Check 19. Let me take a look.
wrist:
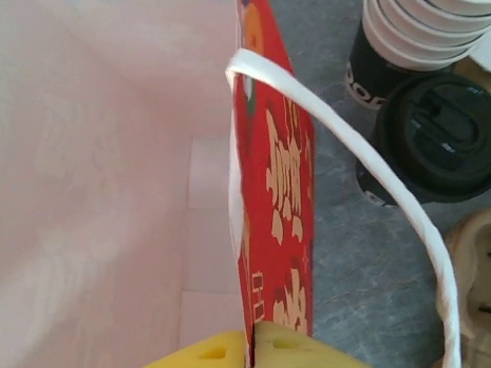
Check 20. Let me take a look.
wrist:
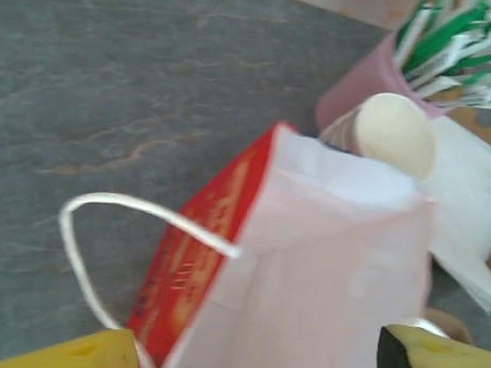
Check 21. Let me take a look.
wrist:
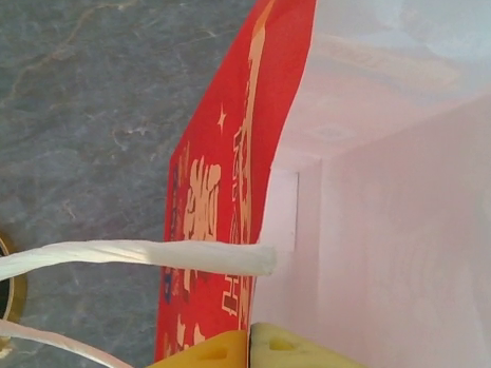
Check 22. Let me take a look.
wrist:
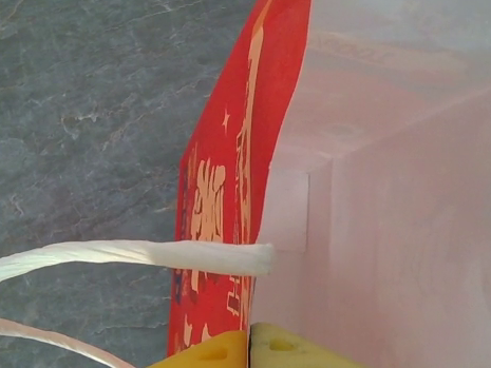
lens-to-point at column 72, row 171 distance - 396 millimeters
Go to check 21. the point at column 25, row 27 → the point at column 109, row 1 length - 104 millimeters
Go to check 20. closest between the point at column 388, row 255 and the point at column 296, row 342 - the point at column 388, row 255
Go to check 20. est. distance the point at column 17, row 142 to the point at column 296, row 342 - 336 millimeters
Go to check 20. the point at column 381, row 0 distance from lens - 623 millimeters
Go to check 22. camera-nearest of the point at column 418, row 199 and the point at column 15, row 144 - the point at column 418, row 199
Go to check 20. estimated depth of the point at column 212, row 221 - 243 millimeters
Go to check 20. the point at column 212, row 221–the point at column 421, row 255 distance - 121 millimeters
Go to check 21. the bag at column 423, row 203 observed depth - 246 millimeters
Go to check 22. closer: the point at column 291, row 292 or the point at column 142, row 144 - the point at column 291, row 292
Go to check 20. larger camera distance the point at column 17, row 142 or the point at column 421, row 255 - the point at column 17, row 142
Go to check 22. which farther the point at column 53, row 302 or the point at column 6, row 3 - the point at column 6, row 3
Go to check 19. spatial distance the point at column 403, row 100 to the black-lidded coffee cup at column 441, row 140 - 34 millimeters
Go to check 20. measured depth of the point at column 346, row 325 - 269 millimeters
